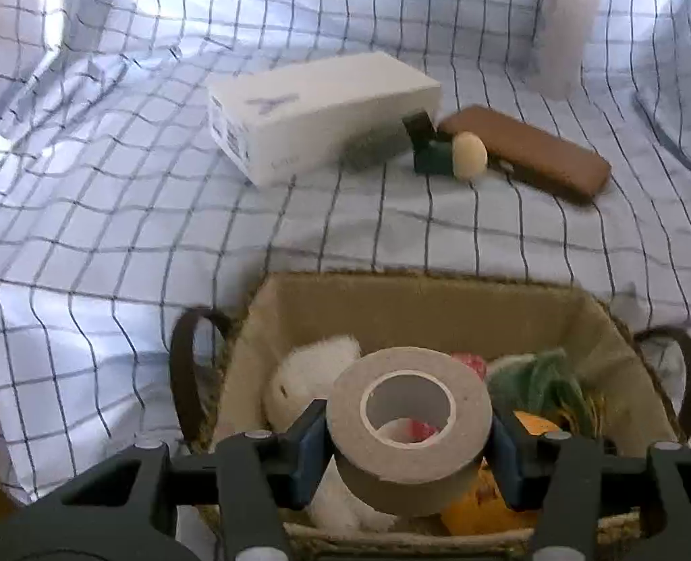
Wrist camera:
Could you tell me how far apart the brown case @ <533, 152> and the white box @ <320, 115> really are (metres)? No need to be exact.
It's about 0.18m.
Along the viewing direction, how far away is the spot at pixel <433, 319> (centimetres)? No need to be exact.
Looks like 32cm.
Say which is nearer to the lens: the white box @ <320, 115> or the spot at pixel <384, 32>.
That's the white box @ <320, 115>.
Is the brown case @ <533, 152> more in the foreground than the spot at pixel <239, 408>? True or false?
False.
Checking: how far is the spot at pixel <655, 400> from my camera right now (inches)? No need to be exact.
Approximately 9in.
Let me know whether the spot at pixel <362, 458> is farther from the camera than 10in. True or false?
False.
